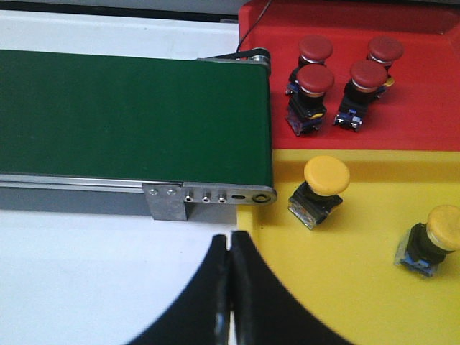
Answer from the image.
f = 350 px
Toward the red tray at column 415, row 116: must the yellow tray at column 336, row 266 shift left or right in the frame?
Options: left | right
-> right
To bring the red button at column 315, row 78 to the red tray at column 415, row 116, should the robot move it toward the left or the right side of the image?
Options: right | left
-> right
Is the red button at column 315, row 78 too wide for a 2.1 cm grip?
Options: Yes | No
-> Yes
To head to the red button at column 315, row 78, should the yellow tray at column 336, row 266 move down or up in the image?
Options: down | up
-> up
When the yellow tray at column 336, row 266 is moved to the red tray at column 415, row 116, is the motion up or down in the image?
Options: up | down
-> up
